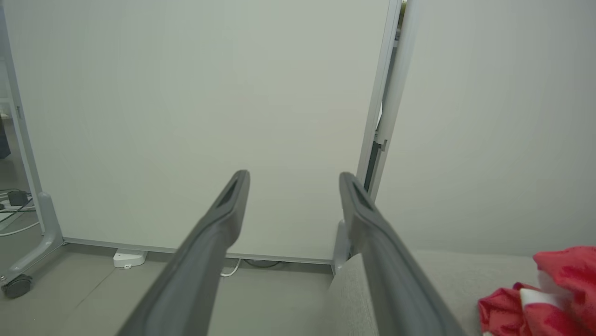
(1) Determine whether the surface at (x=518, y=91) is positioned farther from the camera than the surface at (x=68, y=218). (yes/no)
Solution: No.
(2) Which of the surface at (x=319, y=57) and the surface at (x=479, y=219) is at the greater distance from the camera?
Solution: The surface at (x=479, y=219).
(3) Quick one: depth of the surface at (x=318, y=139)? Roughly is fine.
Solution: 63 cm.
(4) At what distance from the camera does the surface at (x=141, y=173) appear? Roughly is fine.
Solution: 65 cm.
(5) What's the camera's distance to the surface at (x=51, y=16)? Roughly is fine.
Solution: 52 cm.
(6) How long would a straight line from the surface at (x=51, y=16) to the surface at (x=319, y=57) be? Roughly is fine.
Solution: 67 cm.
